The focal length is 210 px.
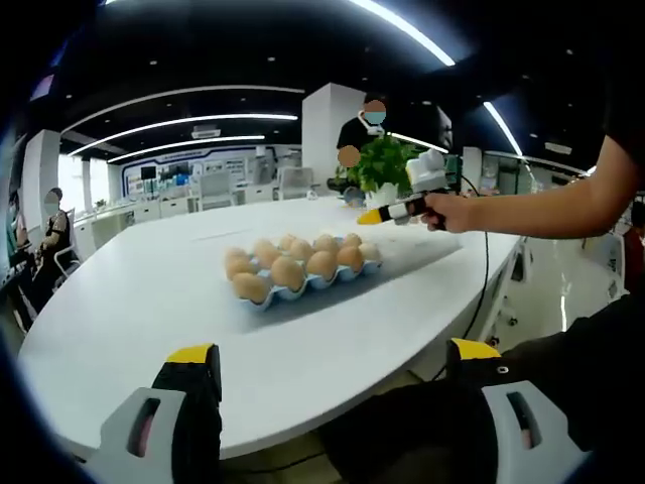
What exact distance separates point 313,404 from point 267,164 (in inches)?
148.13

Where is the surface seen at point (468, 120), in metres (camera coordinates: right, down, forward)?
(3.464, -3.140, 3.870)

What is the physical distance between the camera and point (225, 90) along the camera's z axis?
281.9 centimetres

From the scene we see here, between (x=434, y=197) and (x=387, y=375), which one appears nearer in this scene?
(x=387, y=375)

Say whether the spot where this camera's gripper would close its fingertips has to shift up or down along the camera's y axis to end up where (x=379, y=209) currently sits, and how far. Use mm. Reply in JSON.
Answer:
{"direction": "up", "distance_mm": 119}

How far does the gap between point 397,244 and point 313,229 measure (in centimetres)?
25.6

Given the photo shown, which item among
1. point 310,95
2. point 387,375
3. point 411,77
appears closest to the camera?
point 387,375

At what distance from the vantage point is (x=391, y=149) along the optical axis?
79.4 cm

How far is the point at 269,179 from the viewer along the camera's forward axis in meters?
3.495

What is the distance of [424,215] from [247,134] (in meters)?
7.105

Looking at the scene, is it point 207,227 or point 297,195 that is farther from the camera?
point 297,195

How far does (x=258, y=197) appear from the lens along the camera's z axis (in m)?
2.727

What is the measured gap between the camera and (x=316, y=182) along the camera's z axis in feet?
11.801

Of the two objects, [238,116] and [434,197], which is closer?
[434,197]

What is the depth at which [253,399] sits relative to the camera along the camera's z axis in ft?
0.466

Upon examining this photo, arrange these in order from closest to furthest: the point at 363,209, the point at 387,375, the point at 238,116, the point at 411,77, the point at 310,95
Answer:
the point at 387,375, the point at 363,209, the point at 411,77, the point at 310,95, the point at 238,116

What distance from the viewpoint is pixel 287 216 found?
0.827 m

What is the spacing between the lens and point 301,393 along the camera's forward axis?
0.154 m

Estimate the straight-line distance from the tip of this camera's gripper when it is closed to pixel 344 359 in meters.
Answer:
0.097

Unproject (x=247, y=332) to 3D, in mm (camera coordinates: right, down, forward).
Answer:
(-98, 103, 226)

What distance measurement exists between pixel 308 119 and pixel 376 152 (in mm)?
3486

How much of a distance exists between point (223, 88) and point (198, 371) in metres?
4.324

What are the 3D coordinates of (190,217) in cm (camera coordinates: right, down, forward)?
(-67.0, -13.6, 86.9)

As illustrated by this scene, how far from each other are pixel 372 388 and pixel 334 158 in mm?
3491

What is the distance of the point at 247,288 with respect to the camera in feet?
0.782

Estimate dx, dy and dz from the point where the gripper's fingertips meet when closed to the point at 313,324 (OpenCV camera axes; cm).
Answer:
(-1.7, 4.5, 12.3)

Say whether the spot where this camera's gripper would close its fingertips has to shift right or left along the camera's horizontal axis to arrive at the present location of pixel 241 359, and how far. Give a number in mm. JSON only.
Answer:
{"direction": "left", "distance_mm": 89}
